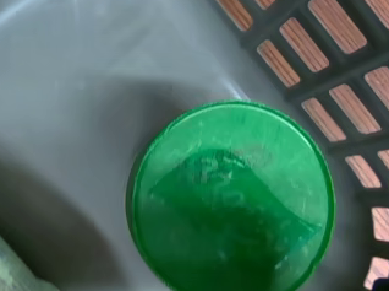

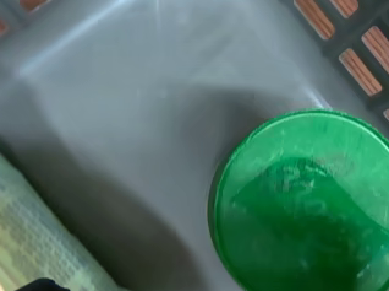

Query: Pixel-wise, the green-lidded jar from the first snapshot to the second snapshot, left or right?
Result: right
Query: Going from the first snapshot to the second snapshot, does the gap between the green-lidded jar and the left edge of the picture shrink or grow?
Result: grow
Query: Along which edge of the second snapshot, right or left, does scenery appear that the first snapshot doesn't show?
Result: left
